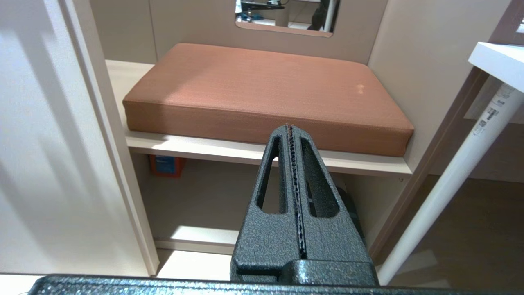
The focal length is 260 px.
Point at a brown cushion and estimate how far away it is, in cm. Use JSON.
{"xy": [219, 92], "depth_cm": 63.5}
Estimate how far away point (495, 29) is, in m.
0.424
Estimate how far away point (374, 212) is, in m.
0.789
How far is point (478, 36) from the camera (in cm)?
45.2
